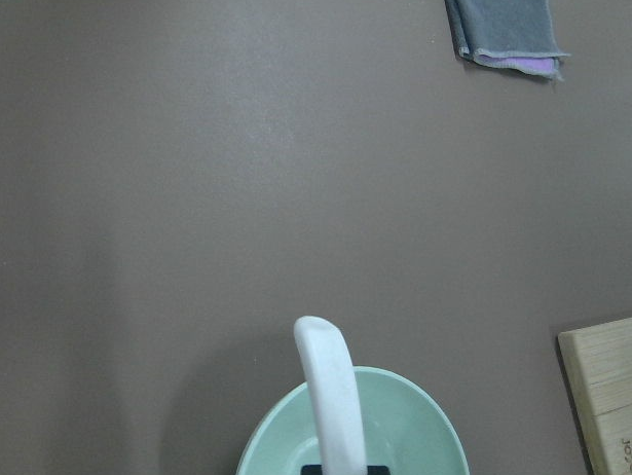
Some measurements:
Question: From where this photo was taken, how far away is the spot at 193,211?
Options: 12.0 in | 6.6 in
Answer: 12.0 in

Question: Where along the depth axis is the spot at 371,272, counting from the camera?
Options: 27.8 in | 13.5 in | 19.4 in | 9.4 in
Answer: 13.5 in

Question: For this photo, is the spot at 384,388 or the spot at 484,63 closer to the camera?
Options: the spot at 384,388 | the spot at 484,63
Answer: the spot at 384,388

